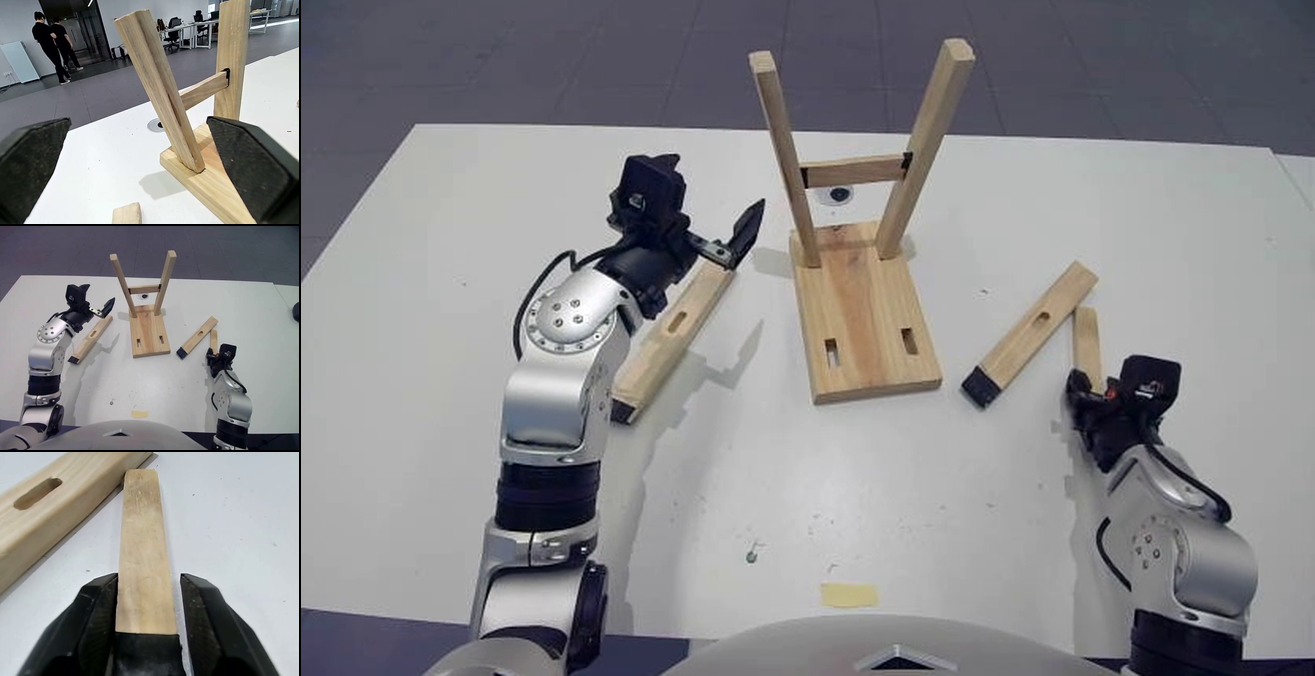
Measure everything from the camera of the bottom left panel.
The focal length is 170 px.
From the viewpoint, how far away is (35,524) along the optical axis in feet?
0.317

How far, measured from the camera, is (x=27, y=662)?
0.179ft

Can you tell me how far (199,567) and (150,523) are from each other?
0.043 meters

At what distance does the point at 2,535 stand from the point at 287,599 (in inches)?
6.38

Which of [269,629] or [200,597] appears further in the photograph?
[269,629]

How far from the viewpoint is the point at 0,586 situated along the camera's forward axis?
93mm

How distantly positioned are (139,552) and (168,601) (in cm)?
3.3

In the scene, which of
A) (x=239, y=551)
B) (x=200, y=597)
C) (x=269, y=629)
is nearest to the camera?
(x=200, y=597)

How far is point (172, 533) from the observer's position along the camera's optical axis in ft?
0.417

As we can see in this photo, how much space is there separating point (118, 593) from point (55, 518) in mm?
60

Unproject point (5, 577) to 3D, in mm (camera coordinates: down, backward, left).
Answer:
(7, -94, 76)

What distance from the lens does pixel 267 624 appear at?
0.095 meters

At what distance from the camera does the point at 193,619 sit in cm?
7.6

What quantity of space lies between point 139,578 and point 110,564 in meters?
0.031

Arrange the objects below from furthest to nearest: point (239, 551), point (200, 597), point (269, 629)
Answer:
point (239, 551) → point (269, 629) → point (200, 597)

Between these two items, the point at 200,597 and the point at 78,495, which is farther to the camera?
the point at 78,495

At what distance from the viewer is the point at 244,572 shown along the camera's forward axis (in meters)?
0.112

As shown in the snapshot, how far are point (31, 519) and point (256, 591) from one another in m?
0.136

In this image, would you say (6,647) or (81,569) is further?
(81,569)

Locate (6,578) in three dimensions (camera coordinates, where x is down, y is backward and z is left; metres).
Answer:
(0.008, -0.094, 0.077)

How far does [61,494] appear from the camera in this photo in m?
0.109

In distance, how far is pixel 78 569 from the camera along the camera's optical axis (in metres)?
0.109

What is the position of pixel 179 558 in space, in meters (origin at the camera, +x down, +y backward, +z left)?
(-0.004, -0.118, -0.021)
